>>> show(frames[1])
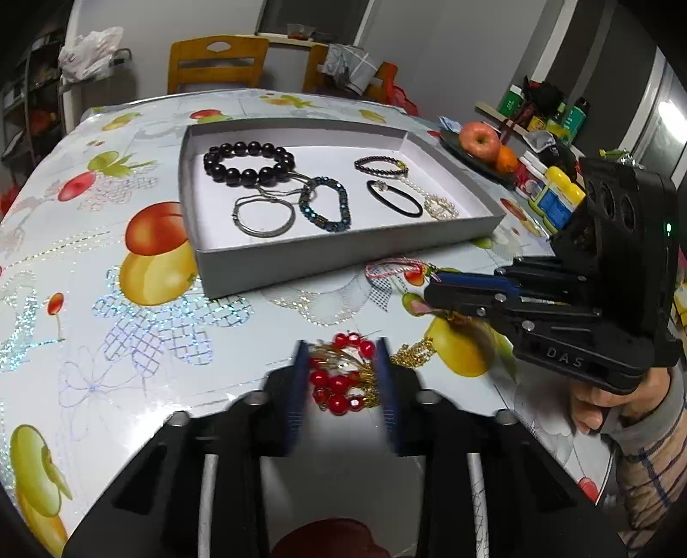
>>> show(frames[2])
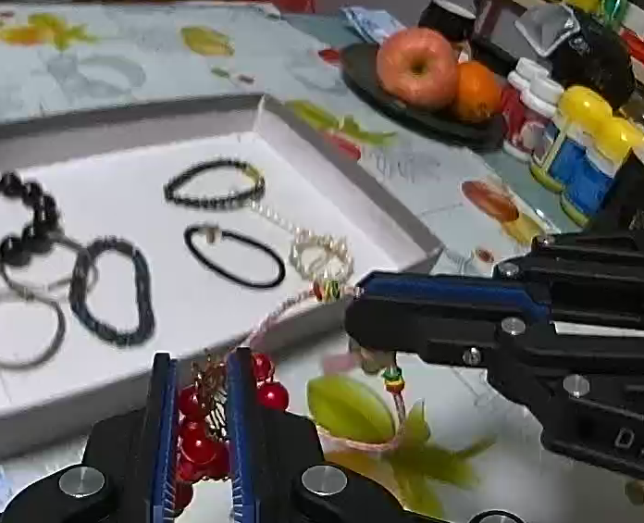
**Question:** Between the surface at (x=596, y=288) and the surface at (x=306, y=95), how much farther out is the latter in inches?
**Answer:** 15.0 inches.

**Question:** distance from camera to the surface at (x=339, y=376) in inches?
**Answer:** 11.5 inches.

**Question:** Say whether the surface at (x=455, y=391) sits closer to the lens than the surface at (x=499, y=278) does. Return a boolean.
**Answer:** False

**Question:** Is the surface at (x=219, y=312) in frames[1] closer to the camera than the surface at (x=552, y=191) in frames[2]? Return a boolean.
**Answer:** True

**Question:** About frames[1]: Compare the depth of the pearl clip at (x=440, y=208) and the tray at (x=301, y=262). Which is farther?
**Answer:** The pearl clip.

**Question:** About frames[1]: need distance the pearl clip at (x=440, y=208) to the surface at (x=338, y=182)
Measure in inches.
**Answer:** 4.6 inches.

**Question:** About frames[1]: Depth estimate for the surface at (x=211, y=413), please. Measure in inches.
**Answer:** 3.9 inches.

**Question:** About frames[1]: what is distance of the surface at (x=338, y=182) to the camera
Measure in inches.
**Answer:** 9.1 inches.

